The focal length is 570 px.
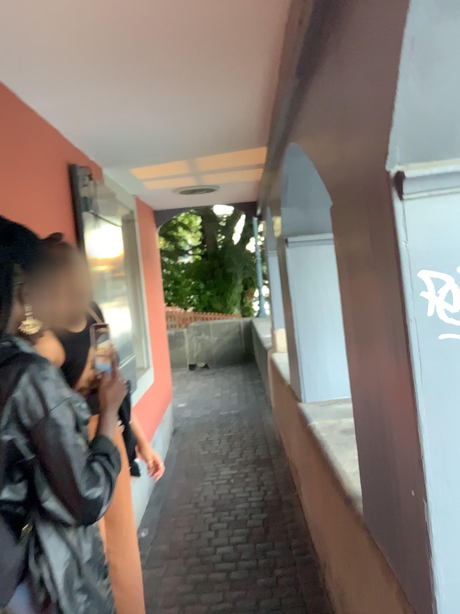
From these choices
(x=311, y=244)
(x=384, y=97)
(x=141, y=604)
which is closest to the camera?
(x=384, y=97)

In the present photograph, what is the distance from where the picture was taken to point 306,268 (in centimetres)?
324

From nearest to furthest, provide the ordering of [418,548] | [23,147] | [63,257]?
[418,548], [63,257], [23,147]

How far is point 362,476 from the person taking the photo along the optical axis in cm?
160

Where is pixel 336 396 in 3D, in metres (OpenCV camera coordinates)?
(0.57, 0.48, 3.07)

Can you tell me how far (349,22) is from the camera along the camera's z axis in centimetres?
113

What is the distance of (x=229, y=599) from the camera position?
2.64m

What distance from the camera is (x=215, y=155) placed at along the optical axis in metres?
3.38

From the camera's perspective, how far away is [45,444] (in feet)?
3.62

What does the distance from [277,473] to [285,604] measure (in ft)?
5.14

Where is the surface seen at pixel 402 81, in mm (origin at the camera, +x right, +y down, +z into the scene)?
(287, -375, 938)

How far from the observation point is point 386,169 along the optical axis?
41.9 inches

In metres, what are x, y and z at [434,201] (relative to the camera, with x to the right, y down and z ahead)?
(0.38, -0.20, 1.06)

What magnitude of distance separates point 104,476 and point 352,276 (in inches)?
28.3

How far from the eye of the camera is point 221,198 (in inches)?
185

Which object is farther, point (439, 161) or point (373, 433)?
point (373, 433)

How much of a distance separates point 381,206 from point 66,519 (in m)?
0.89

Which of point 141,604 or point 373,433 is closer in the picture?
point 373,433

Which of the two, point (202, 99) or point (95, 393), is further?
point (202, 99)

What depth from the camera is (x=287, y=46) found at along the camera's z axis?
173cm

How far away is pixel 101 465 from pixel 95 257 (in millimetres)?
3090

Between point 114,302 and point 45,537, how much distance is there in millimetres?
3269

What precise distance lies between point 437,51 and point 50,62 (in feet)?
4.26
